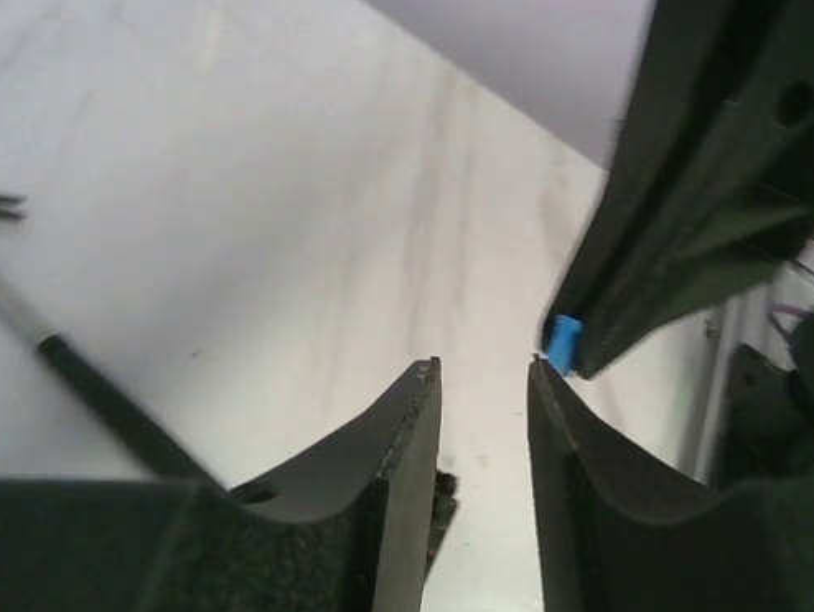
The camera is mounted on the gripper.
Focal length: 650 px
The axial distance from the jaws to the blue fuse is 0.9 centimeters.
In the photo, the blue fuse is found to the right of the gripper.
